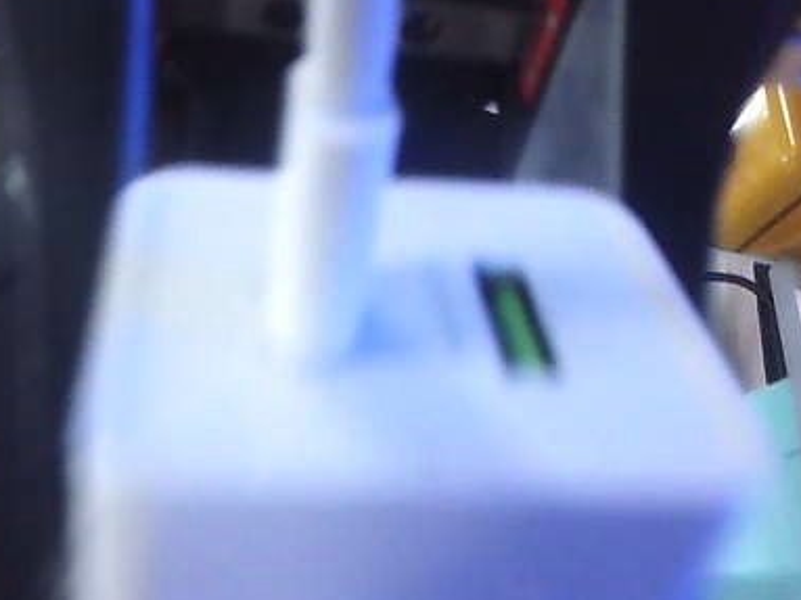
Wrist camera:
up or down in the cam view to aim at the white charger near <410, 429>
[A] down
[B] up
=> B
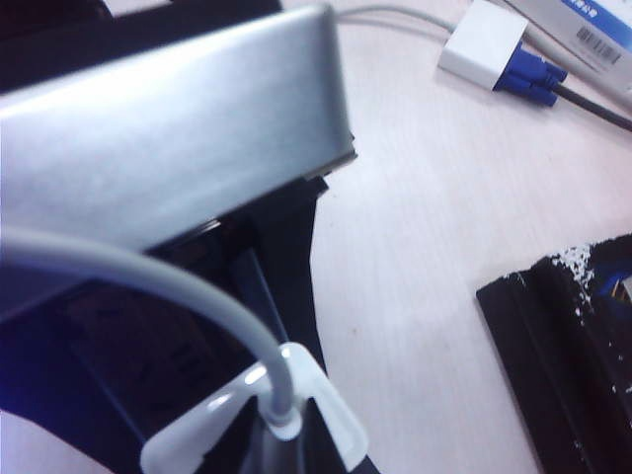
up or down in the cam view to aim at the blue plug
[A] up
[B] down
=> A
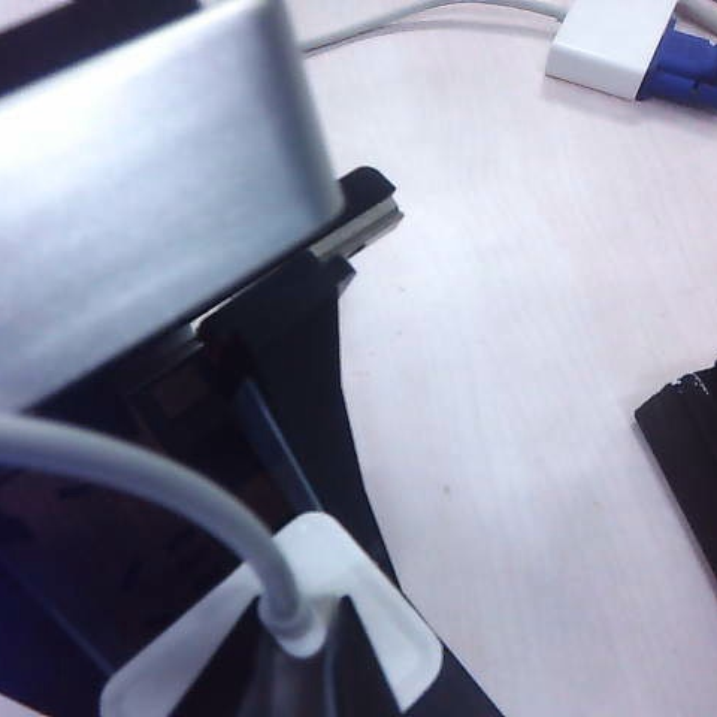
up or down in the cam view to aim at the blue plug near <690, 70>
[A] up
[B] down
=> A
